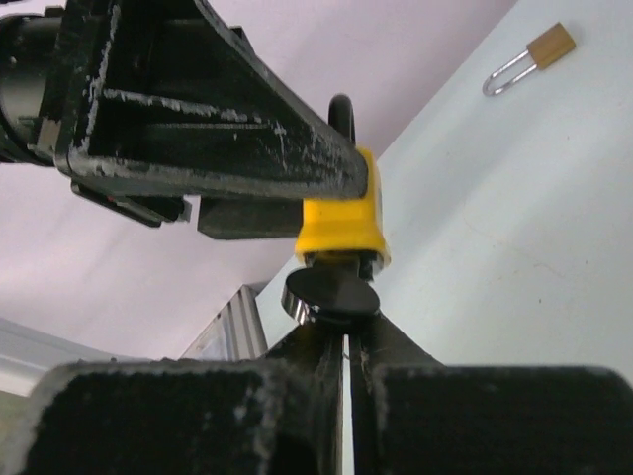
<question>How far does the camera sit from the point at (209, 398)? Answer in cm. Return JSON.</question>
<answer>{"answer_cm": 3.4}</answer>
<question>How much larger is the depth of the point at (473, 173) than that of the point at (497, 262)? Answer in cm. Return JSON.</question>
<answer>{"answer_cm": 9.7}</answer>
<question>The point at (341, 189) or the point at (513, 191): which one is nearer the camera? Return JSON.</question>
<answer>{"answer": "point at (341, 189)"}</answer>
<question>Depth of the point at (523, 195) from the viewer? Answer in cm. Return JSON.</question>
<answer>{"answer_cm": 41.0}</answer>
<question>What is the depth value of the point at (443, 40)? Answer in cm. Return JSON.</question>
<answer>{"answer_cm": 69.1}</answer>
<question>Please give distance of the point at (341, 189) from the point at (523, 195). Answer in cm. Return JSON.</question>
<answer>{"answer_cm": 35.1}</answer>
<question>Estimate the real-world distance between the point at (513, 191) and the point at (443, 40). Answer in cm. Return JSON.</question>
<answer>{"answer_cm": 38.7}</answer>
